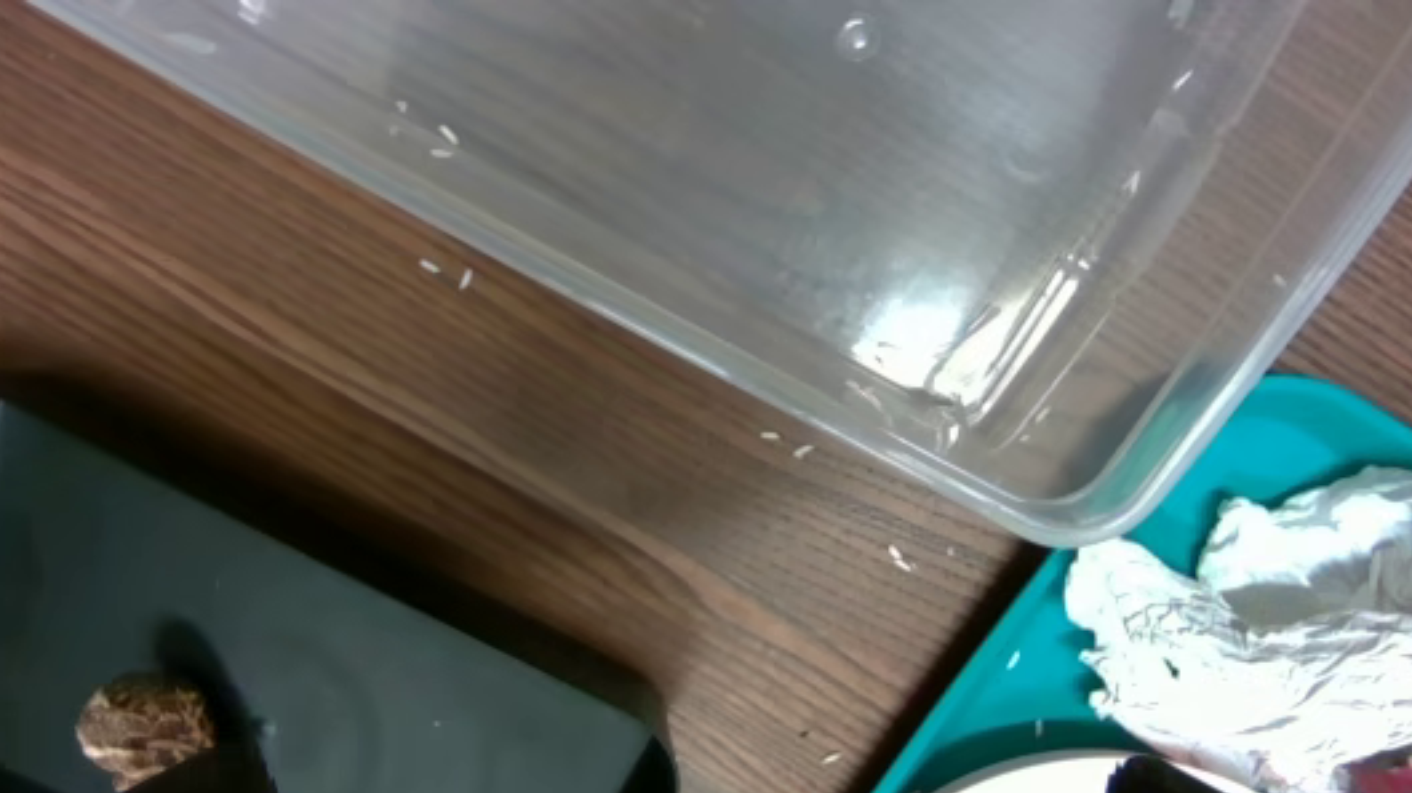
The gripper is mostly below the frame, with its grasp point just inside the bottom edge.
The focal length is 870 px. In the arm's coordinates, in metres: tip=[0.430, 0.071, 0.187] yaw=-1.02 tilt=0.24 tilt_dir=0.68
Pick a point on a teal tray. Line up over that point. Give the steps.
Teal tray: pixel (1309, 431)
Spot straight below the gripper: (708, 460)
Gap right in the image ~ 0.186 m
Gap up in the image ~ 0.016 m
Image right, in the arm's axes = (cos(yaw), sin(yaw)) = (cos(-1.02), sin(-1.02)) = (0.523, -0.852)
Image up, in the arm's axes = (-sin(yaw), cos(yaw)) = (0.852, 0.523)
Move = gap right * image right + gap up * image up = 0.186 * (0.523, -0.852) + 0.016 * (0.852, 0.523) = (0.111, -0.150) m
Target = tip + move = (0.430, 0.071) + (0.111, -0.150) = (0.541, -0.079) m
Length of the move = sqrt(0.111**2 + (-0.150)**2) = 0.187 m
Lined up before moving (within 0.02 m)? 0.187 >= 0.02, so no
